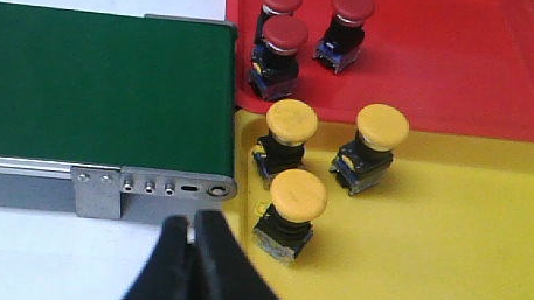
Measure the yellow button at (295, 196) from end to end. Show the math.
Real span ≈ 3.6 cm
Endpoints: (271, 196), (326, 196)
Span in pixels = 326 - 271 = 55 px
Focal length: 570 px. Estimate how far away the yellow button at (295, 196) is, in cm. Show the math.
Distance from the camera = focal length * real span / span in pixels = 570 * 3.6 / 55 = 37.3 cm
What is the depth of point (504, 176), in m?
0.496
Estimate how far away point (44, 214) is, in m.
0.440
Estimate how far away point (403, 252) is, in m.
0.442
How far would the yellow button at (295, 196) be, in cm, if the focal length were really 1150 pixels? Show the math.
Distance from the camera = focal length * real span / span in pixels = 1150 * 3.6 / 55 = 75.3 cm
